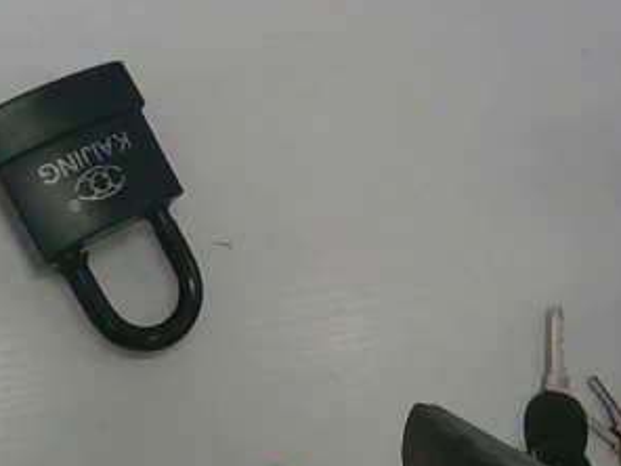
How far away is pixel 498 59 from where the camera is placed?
1.239 ft

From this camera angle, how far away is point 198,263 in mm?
281

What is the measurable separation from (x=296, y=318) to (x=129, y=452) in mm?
78

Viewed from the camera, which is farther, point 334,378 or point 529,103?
point 529,103

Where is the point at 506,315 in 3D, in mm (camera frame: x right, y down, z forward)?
(77, 34, 338)

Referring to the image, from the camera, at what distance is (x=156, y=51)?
0.299 m

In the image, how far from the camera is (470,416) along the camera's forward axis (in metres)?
0.316

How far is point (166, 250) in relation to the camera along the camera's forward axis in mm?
266

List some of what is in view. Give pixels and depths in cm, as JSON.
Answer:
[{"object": "black lock", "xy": [74, 181], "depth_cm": 24.2}]

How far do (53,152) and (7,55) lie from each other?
0.052 metres

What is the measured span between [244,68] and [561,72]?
0.157 meters

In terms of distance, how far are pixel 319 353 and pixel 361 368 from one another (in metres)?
0.017

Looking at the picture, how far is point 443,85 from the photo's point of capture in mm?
359

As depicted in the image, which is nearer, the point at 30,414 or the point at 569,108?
the point at 30,414

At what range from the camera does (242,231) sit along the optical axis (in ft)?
0.962

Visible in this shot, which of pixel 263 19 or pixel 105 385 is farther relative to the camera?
pixel 263 19

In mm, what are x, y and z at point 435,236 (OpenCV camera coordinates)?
(48, 2, 334)

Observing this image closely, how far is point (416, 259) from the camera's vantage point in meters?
0.326
